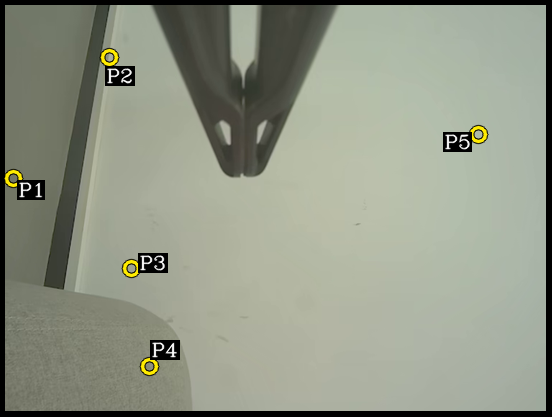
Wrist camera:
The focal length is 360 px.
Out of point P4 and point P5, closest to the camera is point P4.
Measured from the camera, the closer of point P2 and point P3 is point P3.
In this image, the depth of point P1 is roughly 55cm.
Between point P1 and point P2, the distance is 39cm.
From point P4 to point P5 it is 70cm.
